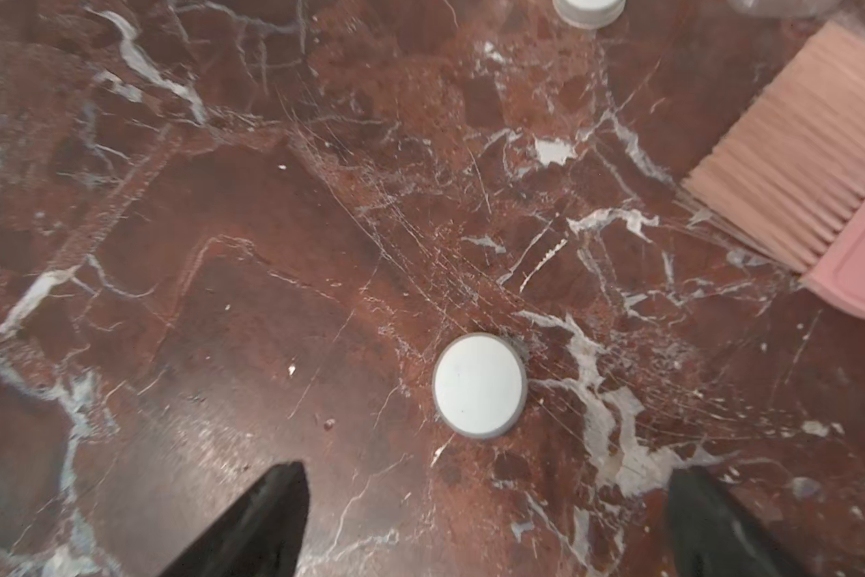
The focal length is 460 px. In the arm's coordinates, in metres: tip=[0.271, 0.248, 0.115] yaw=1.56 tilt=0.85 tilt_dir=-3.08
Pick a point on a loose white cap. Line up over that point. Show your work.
Loose white cap: at (479, 385)
Going straight down, the gripper lands at: (507, 453)
Gap right in the image ≈ -0.011 m
Gap up in the image ≈ 0.024 m
Image right, in the arm's axes = (cos(yaw), sin(yaw)) = (cos(1.56), sin(1.56)) = (0.011, 1.000)
Image up, in the arm's axes = (-sin(yaw), cos(yaw)) = (-1.000, 0.011)
Move = gap right × image right + gap up × image up = -0.011 × (0.011, 1.000) + 0.024 × (-1.000, 0.011) = (-0.024, -0.011) m
Goal = tip + move = (0.271, 0.248) + (-0.024, -0.011) = (0.247, 0.237) m
Distance to move = √((-0.024)² + (-0.011)²) = 0.026 m
Lined up to begin with (within 0.02 m)? 0.026 ≥ 0.02, so no
